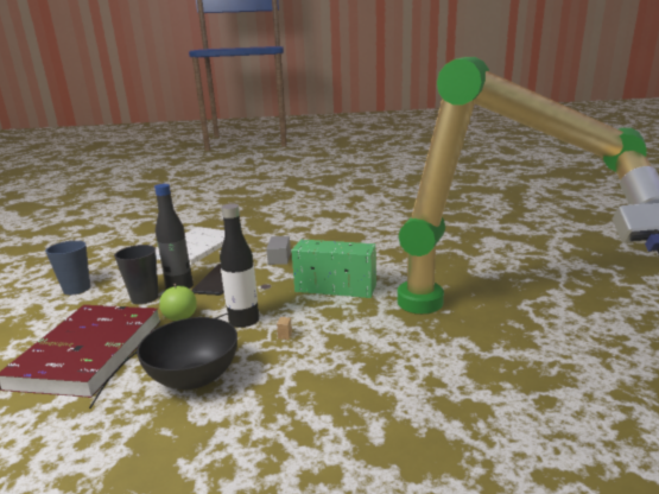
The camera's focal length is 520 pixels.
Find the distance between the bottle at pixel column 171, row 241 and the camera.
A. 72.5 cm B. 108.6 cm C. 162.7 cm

B.

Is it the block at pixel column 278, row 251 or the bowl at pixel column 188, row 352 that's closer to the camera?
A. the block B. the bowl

B.

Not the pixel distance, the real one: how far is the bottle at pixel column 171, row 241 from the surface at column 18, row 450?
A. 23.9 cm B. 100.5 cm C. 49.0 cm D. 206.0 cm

C.

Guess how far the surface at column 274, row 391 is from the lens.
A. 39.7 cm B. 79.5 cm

B.

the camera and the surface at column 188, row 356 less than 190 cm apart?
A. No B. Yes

B.

